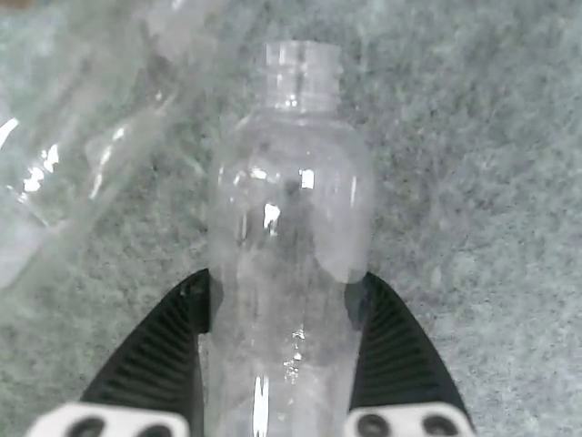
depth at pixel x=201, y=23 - 0.108 m
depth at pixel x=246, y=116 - 0.115 m
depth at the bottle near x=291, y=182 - 0.116 m
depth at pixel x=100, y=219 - 0.123 m
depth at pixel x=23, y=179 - 0.117 m
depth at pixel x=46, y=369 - 0.137 m
